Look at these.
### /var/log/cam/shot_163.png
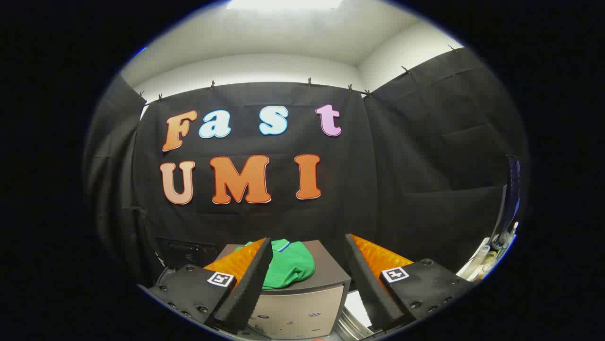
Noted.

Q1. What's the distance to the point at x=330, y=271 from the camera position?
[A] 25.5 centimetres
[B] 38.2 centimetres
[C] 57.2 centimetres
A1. B

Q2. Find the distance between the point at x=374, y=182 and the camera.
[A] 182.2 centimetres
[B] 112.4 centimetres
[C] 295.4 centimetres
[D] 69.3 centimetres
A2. B

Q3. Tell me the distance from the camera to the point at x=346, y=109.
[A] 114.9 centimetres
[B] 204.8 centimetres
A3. A

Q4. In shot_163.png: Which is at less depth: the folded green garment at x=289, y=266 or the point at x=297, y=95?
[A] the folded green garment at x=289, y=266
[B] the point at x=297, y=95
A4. A

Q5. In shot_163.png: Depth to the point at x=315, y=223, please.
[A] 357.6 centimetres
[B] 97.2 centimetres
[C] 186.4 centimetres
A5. B

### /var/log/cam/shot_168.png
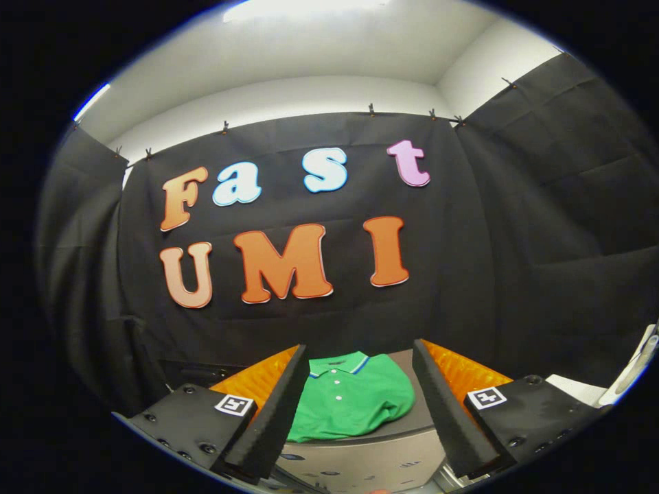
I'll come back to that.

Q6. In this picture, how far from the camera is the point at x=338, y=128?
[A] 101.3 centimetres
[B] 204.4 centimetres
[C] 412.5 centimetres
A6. A

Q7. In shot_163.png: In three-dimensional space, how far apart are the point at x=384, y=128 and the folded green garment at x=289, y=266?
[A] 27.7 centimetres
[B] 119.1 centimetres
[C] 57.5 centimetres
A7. B

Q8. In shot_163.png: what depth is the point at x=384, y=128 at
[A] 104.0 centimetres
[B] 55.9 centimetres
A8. A

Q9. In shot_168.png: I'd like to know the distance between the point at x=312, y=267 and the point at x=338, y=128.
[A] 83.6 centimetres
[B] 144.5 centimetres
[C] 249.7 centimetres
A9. A

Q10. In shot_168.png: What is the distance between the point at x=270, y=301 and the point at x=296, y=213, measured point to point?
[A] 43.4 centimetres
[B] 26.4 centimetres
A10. A

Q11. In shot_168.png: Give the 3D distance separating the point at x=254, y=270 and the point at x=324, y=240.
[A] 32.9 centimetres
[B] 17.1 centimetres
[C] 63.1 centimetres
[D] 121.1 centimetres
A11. A

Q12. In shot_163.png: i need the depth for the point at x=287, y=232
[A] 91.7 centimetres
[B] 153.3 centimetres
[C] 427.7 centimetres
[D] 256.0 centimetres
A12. A

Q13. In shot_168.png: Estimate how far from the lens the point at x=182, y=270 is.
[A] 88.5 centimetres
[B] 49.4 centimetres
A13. A

